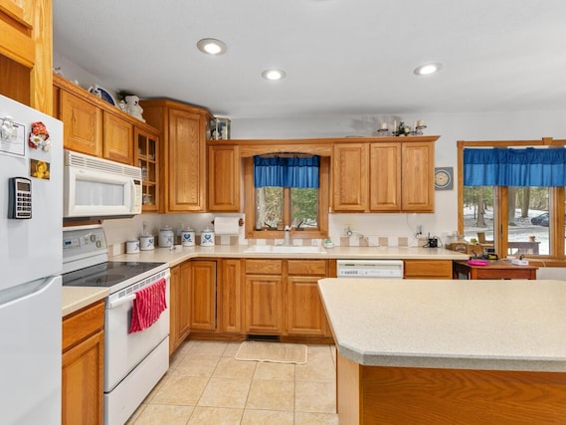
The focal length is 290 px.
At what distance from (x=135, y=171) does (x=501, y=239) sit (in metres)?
3.95

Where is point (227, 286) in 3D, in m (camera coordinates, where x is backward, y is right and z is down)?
(-2.87, -0.56, 0.73)

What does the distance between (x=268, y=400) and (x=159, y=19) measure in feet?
8.42

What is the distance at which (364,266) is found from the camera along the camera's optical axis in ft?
9.24

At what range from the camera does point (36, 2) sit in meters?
1.11

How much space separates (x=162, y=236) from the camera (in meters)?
3.09

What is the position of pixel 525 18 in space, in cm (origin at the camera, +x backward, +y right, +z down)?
(-177, 143, -114)

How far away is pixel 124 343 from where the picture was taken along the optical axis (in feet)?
5.58

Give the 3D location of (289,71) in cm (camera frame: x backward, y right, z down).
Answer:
(-237, 5, -115)

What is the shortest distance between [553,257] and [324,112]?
3.09 meters

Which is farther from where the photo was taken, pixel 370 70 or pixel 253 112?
pixel 253 112

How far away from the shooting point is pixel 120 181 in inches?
81.5

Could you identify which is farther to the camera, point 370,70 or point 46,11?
point 370,70

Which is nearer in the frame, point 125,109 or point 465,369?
point 465,369

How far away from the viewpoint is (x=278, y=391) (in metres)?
2.13

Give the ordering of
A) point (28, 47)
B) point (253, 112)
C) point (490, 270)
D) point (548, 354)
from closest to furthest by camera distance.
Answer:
point (548, 354) → point (28, 47) → point (490, 270) → point (253, 112)

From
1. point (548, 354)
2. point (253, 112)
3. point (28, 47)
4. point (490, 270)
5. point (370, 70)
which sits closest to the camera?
point (548, 354)

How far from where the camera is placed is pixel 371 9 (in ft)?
5.45

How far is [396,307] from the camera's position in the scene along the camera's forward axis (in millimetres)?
1259

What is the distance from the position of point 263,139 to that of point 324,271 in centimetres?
155

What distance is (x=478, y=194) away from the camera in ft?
11.5

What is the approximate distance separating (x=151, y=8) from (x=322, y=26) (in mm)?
1004

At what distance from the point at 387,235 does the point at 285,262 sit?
53.2 inches
